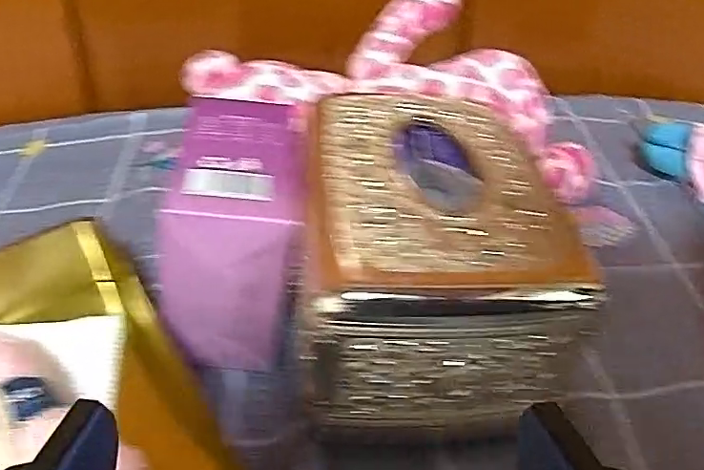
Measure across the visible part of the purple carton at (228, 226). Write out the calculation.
Actual size ~ 14.6 cm
Endpoints: (208, 364), (247, 101)
Size in pixels = sqrt((247 - 208)**2 + (364 - 101)**2) = 266 px
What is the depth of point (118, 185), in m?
0.450
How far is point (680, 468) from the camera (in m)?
0.242
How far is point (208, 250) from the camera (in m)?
0.254
